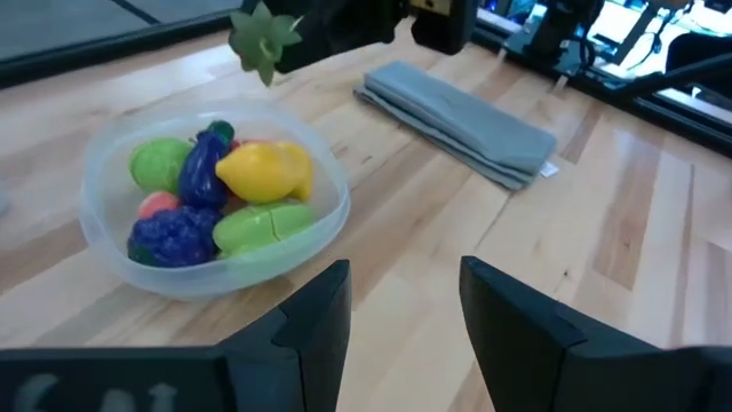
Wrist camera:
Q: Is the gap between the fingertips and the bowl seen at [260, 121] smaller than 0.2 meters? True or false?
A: False
